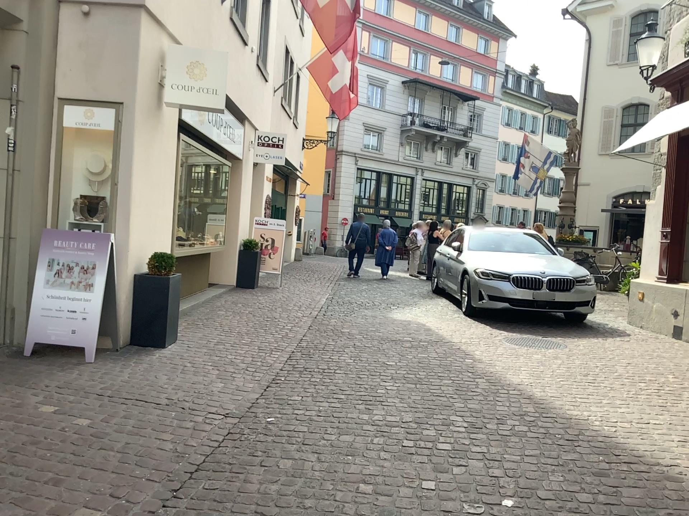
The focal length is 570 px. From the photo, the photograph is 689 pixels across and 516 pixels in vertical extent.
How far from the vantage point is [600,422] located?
3.99 m

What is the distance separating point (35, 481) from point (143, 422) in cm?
90

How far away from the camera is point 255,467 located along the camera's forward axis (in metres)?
3.16

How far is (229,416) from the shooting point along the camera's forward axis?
3934 mm

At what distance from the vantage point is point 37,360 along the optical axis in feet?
16.1

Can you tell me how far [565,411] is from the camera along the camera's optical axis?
4.21 meters

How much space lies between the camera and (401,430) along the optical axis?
3787mm

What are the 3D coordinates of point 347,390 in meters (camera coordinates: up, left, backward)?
(-1.07, -0.07, -4.67)

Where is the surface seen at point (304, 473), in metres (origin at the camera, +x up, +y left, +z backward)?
(-1.17, 0.19, -3.11)

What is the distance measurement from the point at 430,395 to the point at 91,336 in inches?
114

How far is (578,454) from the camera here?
3.41m

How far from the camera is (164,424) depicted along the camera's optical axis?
3.69 metres

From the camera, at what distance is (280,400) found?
14.2ft

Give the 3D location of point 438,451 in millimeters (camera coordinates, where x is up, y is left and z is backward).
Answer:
(-1162, -599, -3439)
